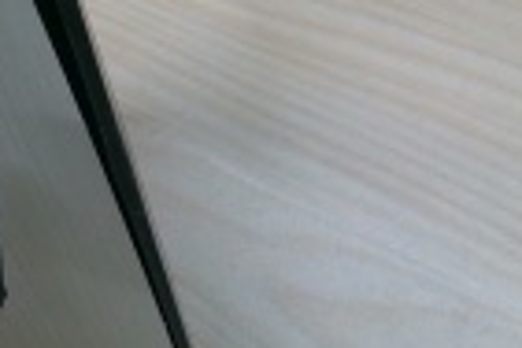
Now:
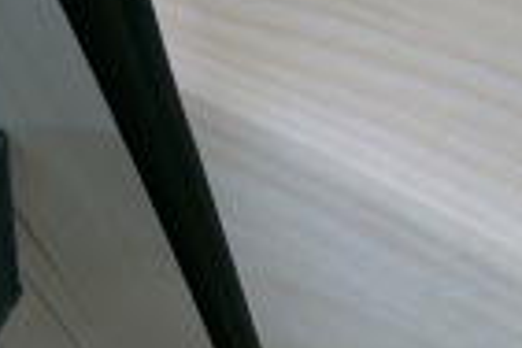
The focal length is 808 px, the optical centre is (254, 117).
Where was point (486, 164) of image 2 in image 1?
[513, 147]
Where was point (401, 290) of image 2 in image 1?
[437, 251]
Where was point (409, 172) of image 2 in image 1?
[443, 152]
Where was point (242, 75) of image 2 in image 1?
[289, 66]
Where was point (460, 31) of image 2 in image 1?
[489, 33]
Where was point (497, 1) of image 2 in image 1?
out of view
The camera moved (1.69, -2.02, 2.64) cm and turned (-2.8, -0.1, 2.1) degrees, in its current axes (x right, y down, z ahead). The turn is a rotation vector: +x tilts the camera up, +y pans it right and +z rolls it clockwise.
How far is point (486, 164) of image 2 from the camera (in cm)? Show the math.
Same point in image 1: (513, 147)
Lens distortion: small
Corrected for the turn = (513, 147) rotated by (2.8, 0.1, -2.1) degrees = (515, 98)
Parallax in y = 98 - 164 = -66 px
Pixels from centre = 98 - 117 = -19 px
Depth = (focal length · move down - pixels from centre · move ahead) / parallax = (808 · (-2.02) - (-19) · 2.64) / (-66) = (-1632.16 - (-50.16)) / (-66) = -1582 / (-66) = 24.0 cm
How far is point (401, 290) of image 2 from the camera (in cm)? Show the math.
Same point in image 1: (437, 251)
Lens distortion: small
Corrected for the turn = (437, 251) rotated by (2.8, 0.1, -2.1) degrees = (441, 204)
Parallax in y = 204 - 290 = -86 px
Pixels from centre = 204 - 117 = 87 px
Depth = (focal length · move down - pixels from centre · move ahead) / parallax = (808 · (-2.02) - 87 · 2.64) / (-86) = (-1632.16 - 229.68) / (-86) = -1861.84 / (-86) = 21.6 cm
